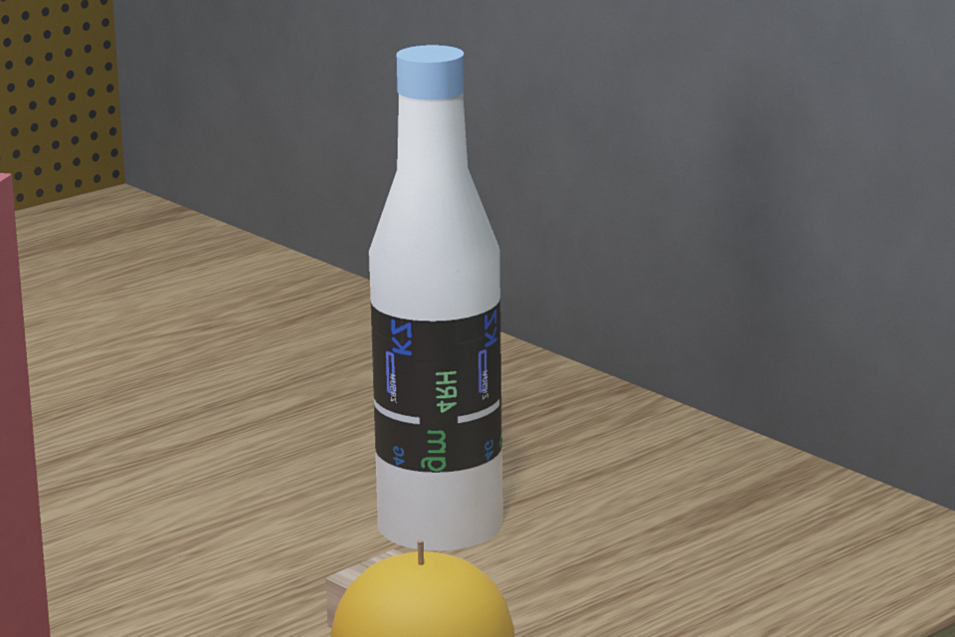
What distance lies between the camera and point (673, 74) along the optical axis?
1.275 metres

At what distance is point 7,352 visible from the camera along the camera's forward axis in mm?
1004

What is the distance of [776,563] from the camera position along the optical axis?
115.2cm

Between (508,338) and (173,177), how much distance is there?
1.111ft

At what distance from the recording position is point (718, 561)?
3.789 ft

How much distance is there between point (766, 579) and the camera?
113.7 centimetres

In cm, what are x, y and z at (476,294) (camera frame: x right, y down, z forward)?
(-0.1, -1.1, 113.2)

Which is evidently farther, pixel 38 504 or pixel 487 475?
pixel 487 475

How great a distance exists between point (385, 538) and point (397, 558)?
172mm

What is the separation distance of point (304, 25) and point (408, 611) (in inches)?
23.80

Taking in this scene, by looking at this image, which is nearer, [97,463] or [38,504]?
[38,504]

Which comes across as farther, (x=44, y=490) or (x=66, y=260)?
(x=66, y=260)

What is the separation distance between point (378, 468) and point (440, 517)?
0.039 m

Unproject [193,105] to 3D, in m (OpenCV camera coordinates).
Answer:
(-0.184, -0.138, 1.620)

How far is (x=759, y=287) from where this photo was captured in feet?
4.153

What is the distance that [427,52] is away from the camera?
111.9 cm

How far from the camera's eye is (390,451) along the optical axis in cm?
116.2
